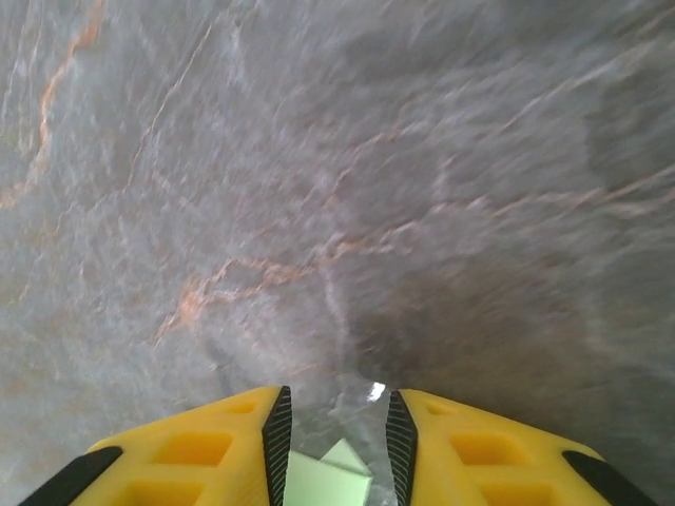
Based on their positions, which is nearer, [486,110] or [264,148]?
[486,110]

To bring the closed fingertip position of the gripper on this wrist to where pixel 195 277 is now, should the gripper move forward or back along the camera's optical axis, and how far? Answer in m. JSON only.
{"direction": "forward", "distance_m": 0.037}

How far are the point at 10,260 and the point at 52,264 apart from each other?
0.07 meters

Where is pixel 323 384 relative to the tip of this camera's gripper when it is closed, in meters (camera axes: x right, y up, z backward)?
(-0.005, 0.000, -0.013)

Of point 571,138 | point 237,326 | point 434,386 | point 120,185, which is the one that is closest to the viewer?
point 571,138

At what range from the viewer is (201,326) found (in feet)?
0.44

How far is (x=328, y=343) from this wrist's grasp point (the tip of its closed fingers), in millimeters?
15

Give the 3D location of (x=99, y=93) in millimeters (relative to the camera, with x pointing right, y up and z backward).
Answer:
(-85, 55, -143)

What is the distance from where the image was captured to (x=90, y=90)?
147 millimetres

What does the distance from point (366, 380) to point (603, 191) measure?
6.3cm

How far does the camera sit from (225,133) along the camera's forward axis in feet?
0.36

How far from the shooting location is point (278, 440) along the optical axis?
8.3 cm

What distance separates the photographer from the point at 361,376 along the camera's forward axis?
98 millimetres

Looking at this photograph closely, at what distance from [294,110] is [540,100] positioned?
0.05m

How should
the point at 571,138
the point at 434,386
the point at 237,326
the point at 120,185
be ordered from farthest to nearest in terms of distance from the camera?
1. the point at 120,185
2. the point at 237,326
3. the point at 434,386
4. the point at 571,138

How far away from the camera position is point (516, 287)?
0.238ft

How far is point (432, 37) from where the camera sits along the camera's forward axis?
0.07m

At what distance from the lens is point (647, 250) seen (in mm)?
60

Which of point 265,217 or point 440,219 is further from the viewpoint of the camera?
point 265,217

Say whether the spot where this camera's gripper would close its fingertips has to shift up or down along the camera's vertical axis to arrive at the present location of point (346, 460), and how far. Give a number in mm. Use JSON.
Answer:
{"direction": "down", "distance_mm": 20}

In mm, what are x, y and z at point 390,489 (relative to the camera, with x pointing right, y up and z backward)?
(12, -59, -100)

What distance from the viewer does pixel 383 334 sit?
0.301 feet

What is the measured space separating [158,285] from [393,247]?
0.320 feet

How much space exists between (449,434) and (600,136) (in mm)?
52

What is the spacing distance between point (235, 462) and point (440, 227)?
0.173 ft

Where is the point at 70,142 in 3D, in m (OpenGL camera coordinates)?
(-0.109, 0.043, -0.164)
